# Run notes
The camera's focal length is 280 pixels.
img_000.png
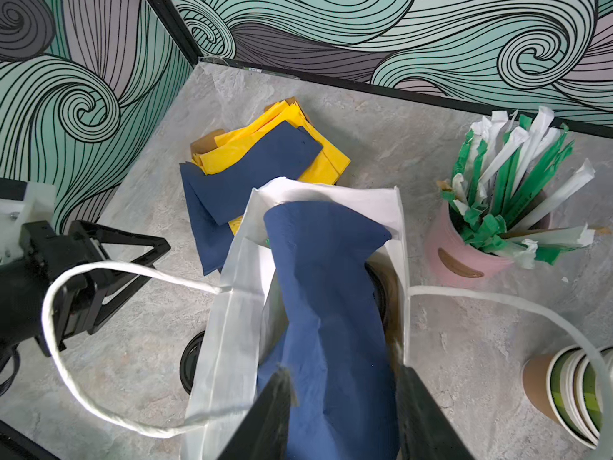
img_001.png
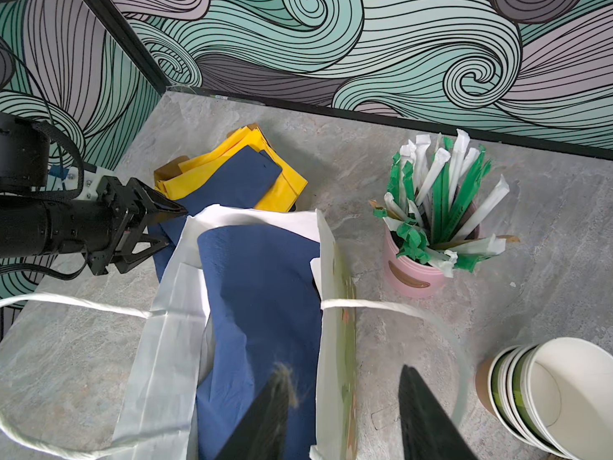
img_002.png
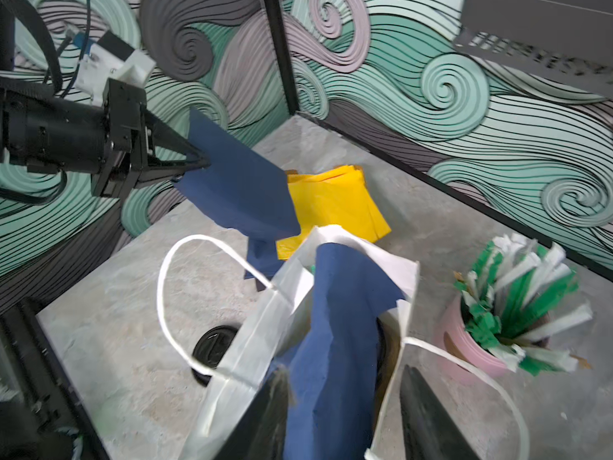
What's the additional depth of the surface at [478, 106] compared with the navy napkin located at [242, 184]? 9.2cm
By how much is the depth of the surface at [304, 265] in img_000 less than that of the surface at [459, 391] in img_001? 17.5cm
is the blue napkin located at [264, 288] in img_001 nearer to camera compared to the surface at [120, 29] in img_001 yes
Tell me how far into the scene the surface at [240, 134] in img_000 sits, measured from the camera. 54.7cm
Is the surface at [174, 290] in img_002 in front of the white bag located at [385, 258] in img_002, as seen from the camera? no
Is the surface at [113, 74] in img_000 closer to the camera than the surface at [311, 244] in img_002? no
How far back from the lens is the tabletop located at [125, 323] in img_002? 56.8cm
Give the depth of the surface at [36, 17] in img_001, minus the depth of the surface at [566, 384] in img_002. 15.6cm
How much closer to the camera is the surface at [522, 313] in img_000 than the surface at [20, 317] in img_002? 24.7cm
